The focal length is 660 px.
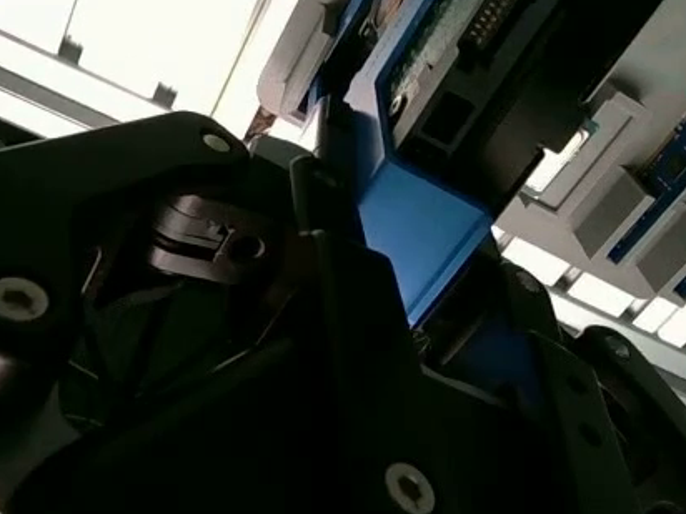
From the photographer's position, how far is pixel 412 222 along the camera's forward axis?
11.7 centimetres

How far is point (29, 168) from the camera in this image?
83 millimetres

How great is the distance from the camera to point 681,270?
0.28 m

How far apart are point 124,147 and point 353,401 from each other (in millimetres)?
53

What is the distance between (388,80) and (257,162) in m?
0.04

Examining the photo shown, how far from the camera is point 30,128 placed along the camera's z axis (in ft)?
0.88

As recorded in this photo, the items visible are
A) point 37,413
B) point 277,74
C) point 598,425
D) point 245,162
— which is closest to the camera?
point 37,413

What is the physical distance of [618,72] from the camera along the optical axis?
0.815 ft

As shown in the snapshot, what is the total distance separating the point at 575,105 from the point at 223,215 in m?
0.06

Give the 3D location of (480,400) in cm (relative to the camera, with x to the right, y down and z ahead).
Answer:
(1.9, 2.0, 9.3)

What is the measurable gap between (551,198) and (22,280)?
23.4 centimetres

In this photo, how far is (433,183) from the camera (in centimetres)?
11.3

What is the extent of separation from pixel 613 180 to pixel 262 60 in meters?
0.15

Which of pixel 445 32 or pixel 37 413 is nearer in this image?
pixel 37 413

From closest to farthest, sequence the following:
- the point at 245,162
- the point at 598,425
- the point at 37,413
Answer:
the point at 37,413, the point at 598,425, the point at 245,162

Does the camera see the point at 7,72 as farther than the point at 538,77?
Yes

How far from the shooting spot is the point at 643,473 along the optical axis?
0.10m

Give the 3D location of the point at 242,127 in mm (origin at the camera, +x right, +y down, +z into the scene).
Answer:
(-42, -54, 270)

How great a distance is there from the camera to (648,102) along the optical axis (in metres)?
0.26

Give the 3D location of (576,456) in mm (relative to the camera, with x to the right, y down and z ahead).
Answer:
(28, 24, 81)

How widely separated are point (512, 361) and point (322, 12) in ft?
0.58

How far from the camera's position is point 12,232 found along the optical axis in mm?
73

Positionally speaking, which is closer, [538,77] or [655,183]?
[538,77]
